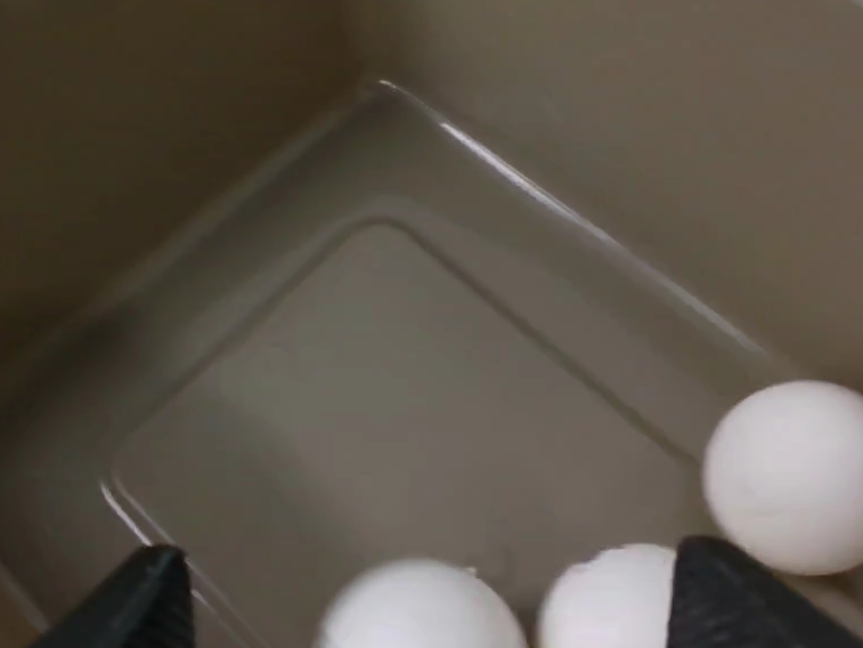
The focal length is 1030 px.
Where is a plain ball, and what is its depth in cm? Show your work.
Position in the image: (809, 461)
Edges: (809, 381), (809, 574)
Span in pixels = 574 − 381 = 193 px
Real span ≈ 3.8 cm
Distance from the camera = focal length × real span ÷ span in pixels = 1030 × 3.8 ÷ 193 = 20.3 cm
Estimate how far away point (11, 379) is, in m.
0.254
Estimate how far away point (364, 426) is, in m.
0.244
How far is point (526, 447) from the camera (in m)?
0.240
